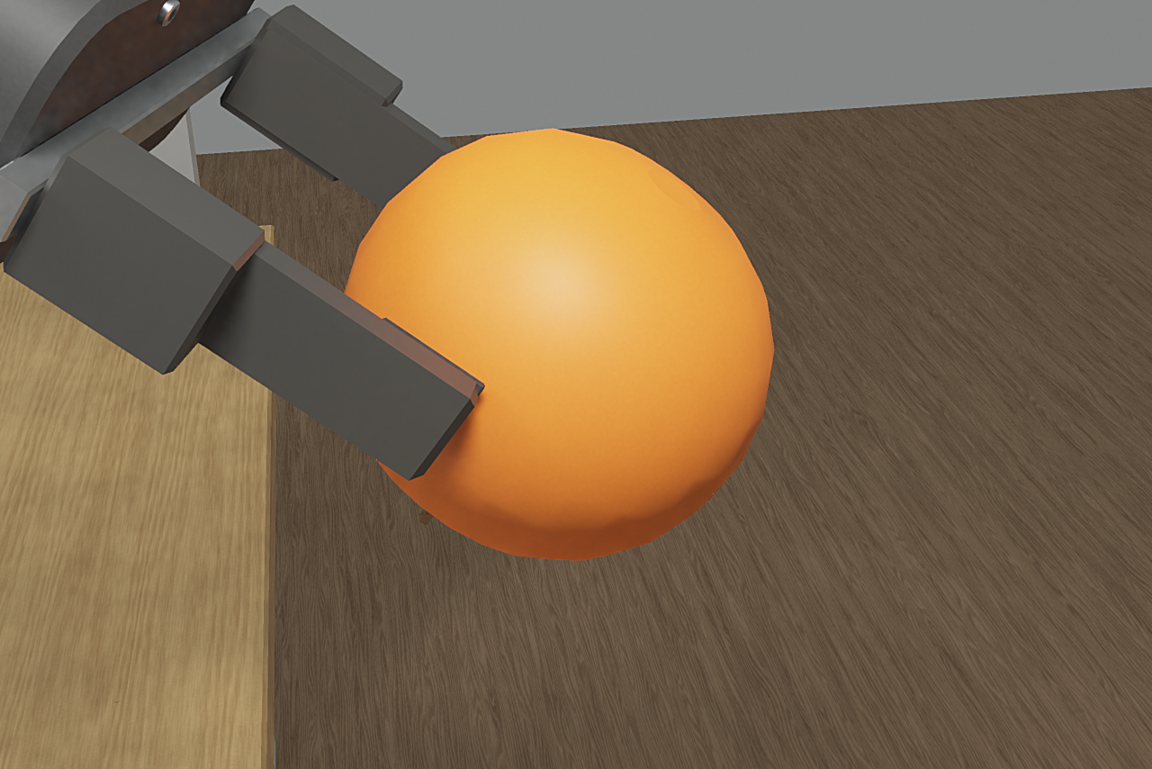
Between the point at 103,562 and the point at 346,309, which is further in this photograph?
the point at 103,562

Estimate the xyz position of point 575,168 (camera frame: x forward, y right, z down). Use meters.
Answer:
(0.268, 0.000, -0.037)

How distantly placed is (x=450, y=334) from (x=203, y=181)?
4.001 metres

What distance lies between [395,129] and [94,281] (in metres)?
0.105

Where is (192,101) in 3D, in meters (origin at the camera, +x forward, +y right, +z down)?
(0.299, -0.074, -0.054)

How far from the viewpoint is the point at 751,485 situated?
2627 millimetres

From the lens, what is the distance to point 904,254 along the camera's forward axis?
3544 millimetres

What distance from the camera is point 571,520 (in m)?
0.267

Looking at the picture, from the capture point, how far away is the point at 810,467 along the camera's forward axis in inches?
105.43

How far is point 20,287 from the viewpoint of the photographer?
1069mm

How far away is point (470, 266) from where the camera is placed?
0.843ft

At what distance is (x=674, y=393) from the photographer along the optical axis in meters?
0.260

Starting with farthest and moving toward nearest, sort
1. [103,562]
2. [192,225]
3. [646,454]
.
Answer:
[103,562] > [646,454] > [192,225]

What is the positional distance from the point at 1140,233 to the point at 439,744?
91.81 inches

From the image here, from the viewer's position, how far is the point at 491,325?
0.834ft

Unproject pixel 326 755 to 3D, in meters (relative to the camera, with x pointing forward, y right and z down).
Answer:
(2.030, -0.326, 0.484)

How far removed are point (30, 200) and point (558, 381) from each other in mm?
85

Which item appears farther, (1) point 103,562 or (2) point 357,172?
(1) point 103,562

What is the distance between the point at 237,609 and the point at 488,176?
0.493 m

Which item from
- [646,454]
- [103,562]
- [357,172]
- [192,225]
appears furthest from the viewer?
[103,562]

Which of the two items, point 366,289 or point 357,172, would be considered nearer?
point 366,289

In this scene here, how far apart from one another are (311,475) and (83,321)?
97.96 inches
